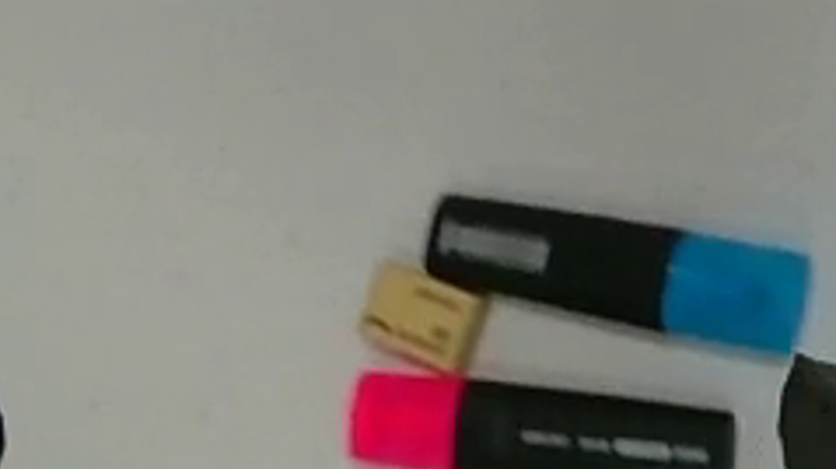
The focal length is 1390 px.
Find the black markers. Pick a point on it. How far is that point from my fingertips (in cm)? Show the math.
Where the fingertips would meet: pixel (385, 402), depth ≈ 14.9 cm
Black markers: pixel (540, 435), depth ≈ 35.6 cm
Forward = object depth - fingertip depth = 35.6 - 14.9 = 20.7 cm
Right of the fingertips ≈ 3.3 cm
Down from the fingertips ≈ 3.5 cm
Straight-line distance = √(forward² + right² + down²) = √(20.7² + 3.3² + 3.5²) = 21.3 cm
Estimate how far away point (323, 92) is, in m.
0.421
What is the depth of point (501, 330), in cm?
38.3
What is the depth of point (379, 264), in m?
0.390
